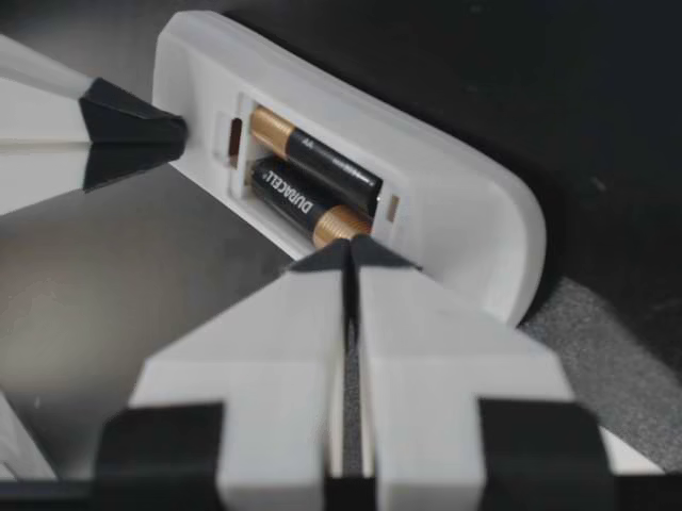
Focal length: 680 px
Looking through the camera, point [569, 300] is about fifteen centimetres away.
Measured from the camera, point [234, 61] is nineteen centimetres away.
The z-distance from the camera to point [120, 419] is six centimetres.
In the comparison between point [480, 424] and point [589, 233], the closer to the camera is point [480, 424].
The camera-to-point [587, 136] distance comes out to fourteen centimetres.
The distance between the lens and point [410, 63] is seventeen centimetres.
